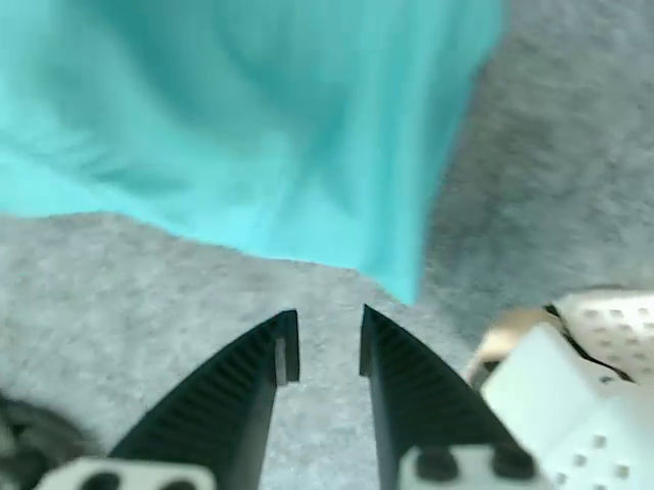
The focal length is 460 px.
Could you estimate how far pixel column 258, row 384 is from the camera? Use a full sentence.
The camera is separated from pixel column 258, row 384 by 0.104 m.
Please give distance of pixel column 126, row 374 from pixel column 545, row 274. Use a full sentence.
Measured in 3D, the distance from pixel column 126, row 374 to pixel column 545, row 274 is 0.196 m.
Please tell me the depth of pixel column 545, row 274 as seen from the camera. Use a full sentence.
By my estimate, pixel column 545, row 274 is 0.213 m from the camera.
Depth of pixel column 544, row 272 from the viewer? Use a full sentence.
The range from the camera to pixel column 544, row 272 is 0.213 m.
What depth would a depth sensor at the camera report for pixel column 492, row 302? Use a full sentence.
Relative to the camera, pixel column 492, row 302 sits at a depth of 0.218 m.
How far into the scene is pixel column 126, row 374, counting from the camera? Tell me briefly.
The camera depth at pixel column 126, row 374 is 0.211 m.
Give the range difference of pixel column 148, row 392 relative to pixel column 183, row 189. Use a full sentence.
The depth of pixel column 148, row 392 exceeds that of pixel column 183, row 189 by 0.043 m.
